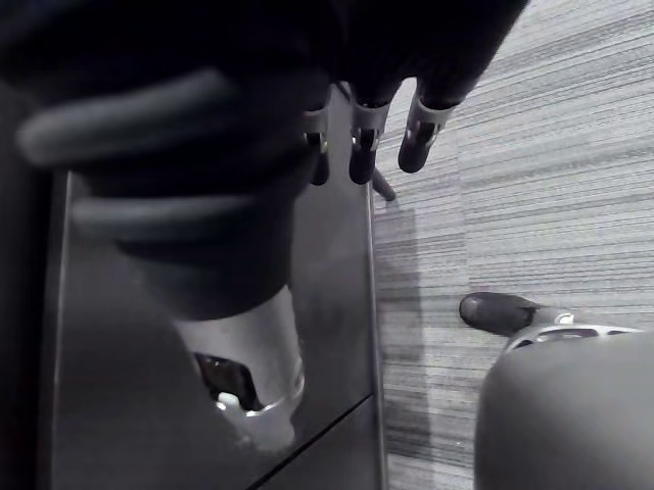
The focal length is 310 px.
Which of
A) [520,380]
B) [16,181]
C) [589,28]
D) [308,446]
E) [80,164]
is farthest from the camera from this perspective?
[589,28]

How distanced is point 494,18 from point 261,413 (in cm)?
9.7

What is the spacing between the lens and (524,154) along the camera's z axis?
54.6 cm

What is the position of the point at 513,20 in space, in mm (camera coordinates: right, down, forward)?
(42, -50, 66)

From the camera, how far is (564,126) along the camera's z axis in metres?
0.522

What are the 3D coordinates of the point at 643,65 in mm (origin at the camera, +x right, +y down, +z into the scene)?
(516, -303, 474)

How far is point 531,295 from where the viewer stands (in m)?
0.519

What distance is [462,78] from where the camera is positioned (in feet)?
0.256

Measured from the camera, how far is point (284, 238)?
0.063 m

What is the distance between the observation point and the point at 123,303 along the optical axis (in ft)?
0.440

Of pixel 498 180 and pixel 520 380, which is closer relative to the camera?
pixel 520 380

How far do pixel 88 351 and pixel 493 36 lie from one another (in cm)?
16.0

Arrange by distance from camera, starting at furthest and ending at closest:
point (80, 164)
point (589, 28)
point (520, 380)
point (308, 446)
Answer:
point (589, 28), point (308, 446), point (520, 380), point (80, 164)

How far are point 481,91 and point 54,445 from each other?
73.5cm

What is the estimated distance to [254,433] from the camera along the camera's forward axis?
7.9cm

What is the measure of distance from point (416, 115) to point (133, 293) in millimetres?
142

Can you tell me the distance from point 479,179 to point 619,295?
0.278 m

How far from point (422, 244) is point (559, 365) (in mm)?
484

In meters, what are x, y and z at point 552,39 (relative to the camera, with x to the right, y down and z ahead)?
(0.416, -0.386, 0.544)

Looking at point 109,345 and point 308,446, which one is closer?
point 109,345

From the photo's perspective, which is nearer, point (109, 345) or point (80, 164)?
point (80, 164)

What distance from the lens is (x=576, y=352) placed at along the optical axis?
0.144 meters

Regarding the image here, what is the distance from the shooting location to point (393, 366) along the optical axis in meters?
0.614
